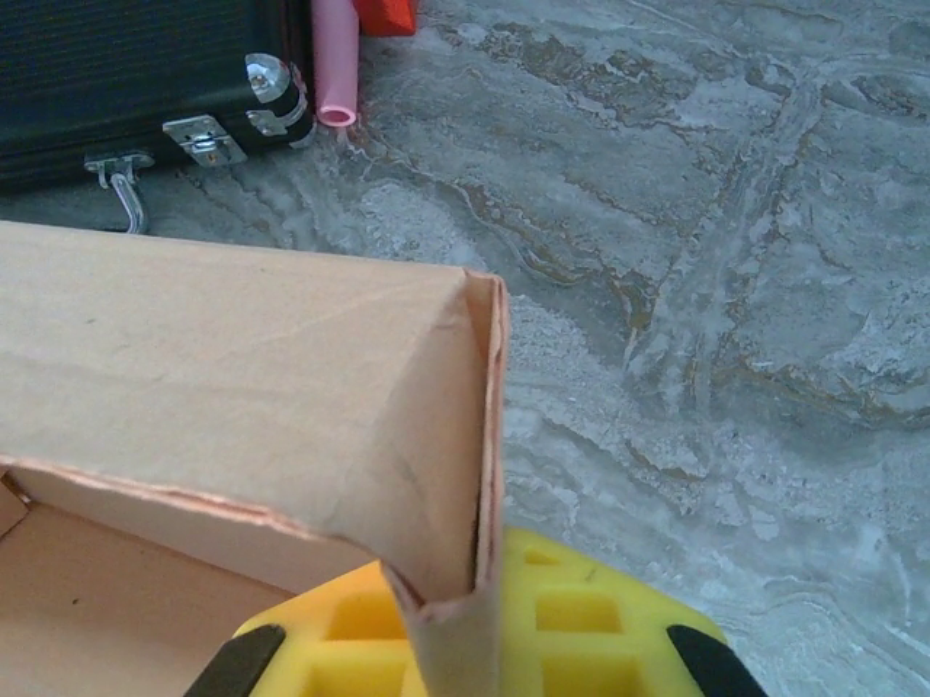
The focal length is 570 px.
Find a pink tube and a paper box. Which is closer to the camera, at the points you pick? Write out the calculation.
Pink tube: at (327, 79), depth ≈ 30.4 cm
Paper box: at (237, 424), depth ≈ 6.1 cm
Comparison: 6.1 < 30.4
Closer to the camera: paper box
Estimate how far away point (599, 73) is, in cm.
31.6
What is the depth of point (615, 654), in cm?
5.9
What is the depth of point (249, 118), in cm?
27.8
